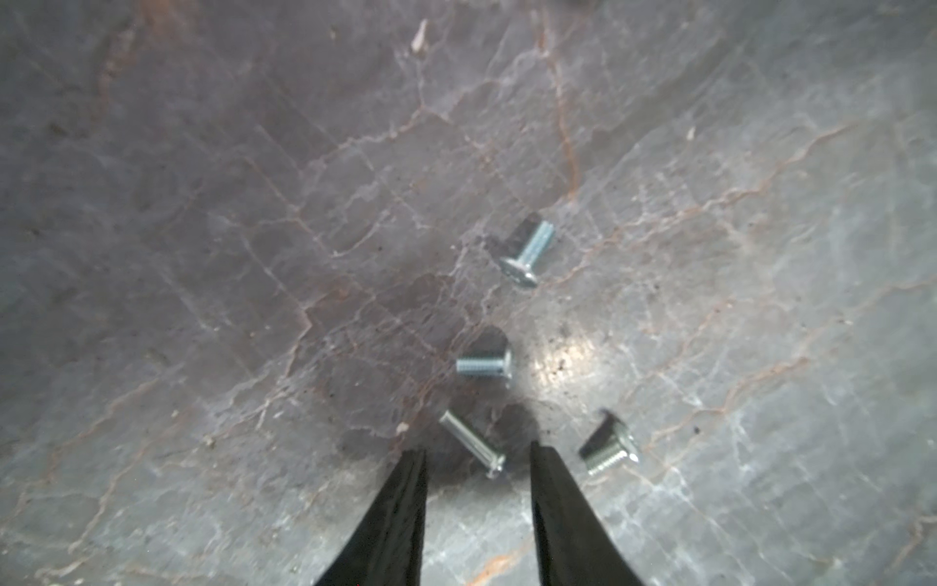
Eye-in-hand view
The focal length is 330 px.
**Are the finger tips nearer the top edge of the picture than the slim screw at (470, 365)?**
no

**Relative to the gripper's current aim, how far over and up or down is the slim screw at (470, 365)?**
0.001 m to the left and 0.029 m up

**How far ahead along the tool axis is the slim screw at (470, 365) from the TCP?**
0.010 m

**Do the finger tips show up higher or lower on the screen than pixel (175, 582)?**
higher

